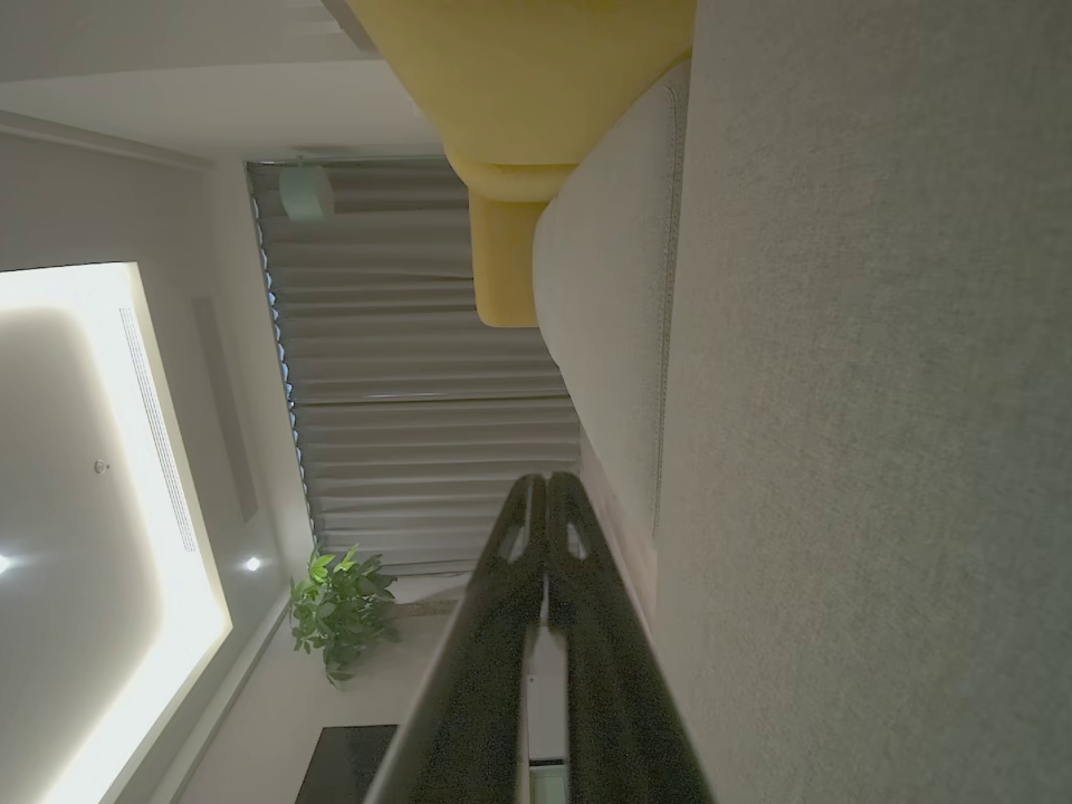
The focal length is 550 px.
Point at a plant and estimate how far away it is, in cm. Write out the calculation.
Pixel: (340, 608)
Opposite edges: (339, 556), (347, 679)
Apparent size = sqrt((347 - 339)**2 + (679 - 556)**2) = 123 px
Physical size ~ 76.0 cm
Depth = focal length * physical size / apparent size = 550 * 76.0 / 123 = 339.8 cm
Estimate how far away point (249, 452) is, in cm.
375.1
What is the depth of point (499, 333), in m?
3.800
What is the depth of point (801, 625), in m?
0.213
